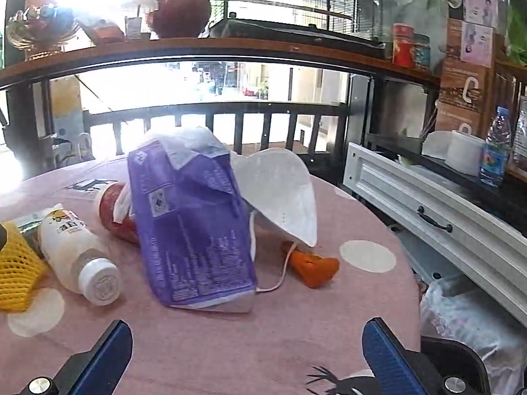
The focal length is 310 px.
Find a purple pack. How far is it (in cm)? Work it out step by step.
Pixel: (191, 216)
Endpoints: (173, 131), (209, 307)
Span in the image = sqrt((209 - 173)**2 + (307 - 131)**2) = 180 px
Actual span ~ 15.3 cm
Depth = focal length * actual span / span in the image = 310 * 15.3 / 180 = 26.4 cm
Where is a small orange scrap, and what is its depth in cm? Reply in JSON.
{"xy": [314, 269], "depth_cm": 28.0}
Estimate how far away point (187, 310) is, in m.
0.258
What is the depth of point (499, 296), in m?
0.450
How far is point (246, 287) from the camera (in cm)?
24.0
